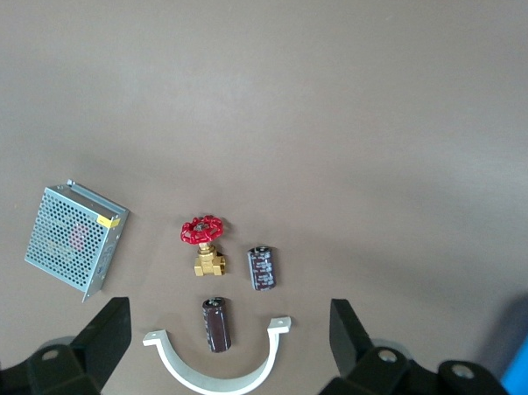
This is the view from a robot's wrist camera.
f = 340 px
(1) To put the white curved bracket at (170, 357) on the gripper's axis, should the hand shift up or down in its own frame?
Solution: down
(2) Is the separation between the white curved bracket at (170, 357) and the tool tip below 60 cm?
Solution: Yes.
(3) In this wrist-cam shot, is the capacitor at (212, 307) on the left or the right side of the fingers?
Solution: left
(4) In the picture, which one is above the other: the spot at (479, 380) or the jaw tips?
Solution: The jaw tips.
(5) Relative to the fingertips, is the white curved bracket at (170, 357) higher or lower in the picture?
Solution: Lower.
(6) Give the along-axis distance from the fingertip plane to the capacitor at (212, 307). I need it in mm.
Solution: 251
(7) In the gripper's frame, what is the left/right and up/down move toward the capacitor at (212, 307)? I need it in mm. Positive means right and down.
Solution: (-39, 108)
